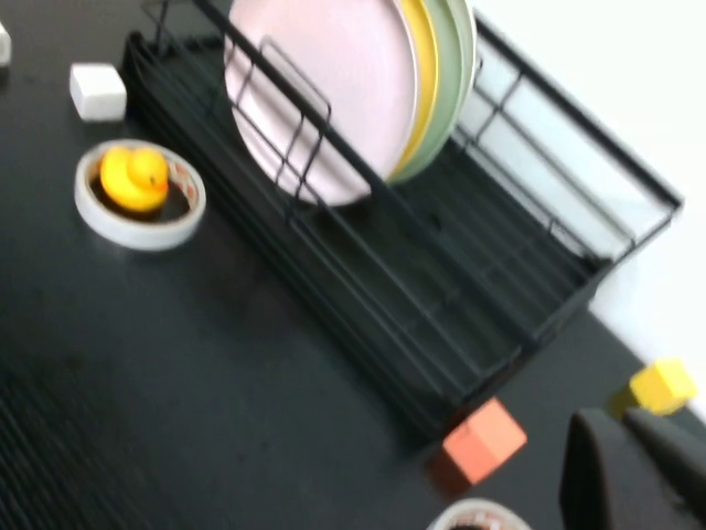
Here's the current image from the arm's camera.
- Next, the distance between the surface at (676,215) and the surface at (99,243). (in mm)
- 504mm
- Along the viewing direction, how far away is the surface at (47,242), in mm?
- 452mm
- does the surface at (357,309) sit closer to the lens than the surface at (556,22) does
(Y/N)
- Y
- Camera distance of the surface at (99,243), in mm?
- 470mm
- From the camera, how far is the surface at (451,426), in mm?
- 496mm
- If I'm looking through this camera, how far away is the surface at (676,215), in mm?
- 627mm
